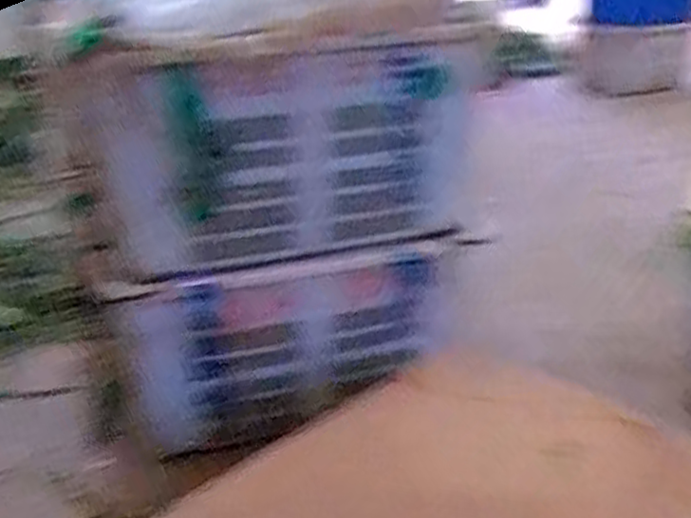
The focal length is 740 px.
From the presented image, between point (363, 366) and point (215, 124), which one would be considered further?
point (363, 366)

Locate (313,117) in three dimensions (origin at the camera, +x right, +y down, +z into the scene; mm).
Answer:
(-48, -214, 1112)

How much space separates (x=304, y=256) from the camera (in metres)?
1.222

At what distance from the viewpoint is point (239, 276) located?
116.1 centimetres

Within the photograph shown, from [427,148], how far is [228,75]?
0.379 m

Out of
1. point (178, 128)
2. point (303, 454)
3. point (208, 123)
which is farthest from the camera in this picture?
point (178, 128)

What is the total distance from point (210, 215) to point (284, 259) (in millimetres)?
170

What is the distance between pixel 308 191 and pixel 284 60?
22.7 centimetres

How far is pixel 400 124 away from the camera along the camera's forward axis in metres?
1.208

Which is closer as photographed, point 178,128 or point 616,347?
point 178,128

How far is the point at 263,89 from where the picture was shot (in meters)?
1.023

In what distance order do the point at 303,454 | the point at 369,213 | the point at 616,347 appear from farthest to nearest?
the point at 616,347
the point at 369,213
the point at 303,454

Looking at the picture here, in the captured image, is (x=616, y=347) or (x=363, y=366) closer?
(x=363, y=366)

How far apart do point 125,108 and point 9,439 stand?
2.005 ft

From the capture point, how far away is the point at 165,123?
111.2cm

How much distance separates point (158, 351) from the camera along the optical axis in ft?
4.026

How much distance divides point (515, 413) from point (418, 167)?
57.2 centimetres

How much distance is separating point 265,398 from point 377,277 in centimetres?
28.8

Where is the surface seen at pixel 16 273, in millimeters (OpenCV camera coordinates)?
(-709, 32, 1554)

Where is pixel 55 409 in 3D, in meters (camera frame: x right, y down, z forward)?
(-0.529, 0.274, 1.318)

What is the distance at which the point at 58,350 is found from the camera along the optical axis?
1493mm

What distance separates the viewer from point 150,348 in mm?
1224

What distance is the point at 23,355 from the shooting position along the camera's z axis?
1490mm
